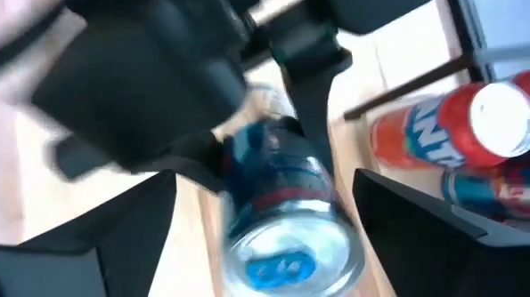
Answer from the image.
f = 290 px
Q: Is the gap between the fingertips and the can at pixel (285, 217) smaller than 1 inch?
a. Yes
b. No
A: a. Yes
